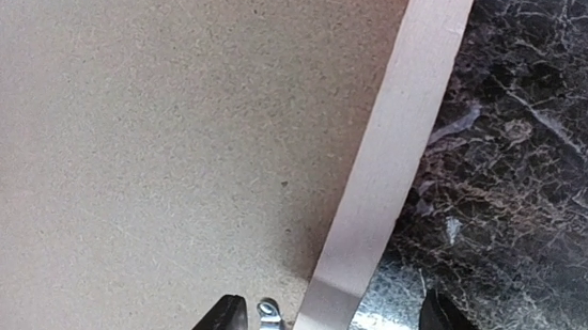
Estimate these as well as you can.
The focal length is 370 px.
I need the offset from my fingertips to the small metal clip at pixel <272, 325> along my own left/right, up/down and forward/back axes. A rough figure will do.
Left 2 cm, then down 3 cm, then forward 1 cm.
